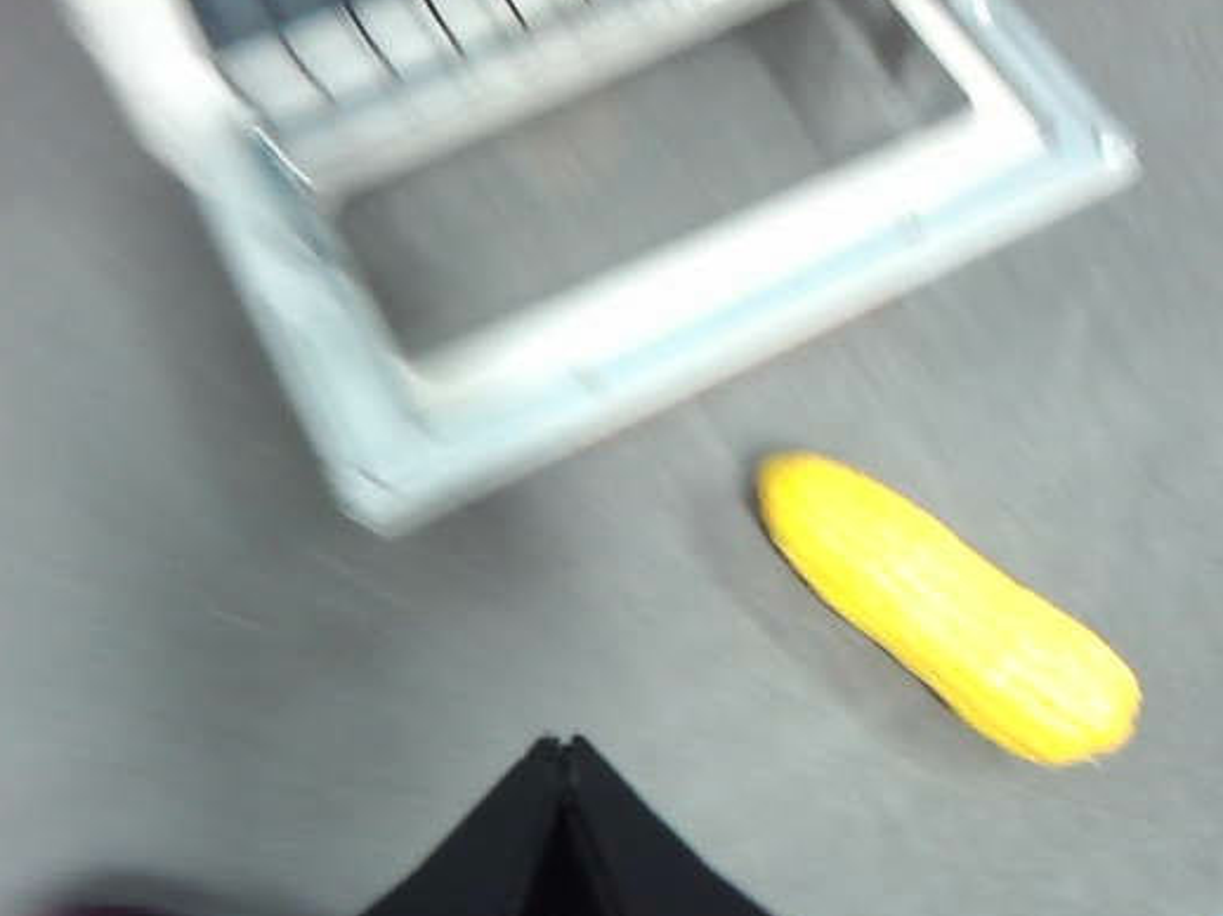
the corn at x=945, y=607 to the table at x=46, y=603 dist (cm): 29.1
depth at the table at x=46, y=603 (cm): 36.0
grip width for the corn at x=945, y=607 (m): 0.041
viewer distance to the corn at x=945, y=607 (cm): 32.7
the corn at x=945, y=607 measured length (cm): 13.6
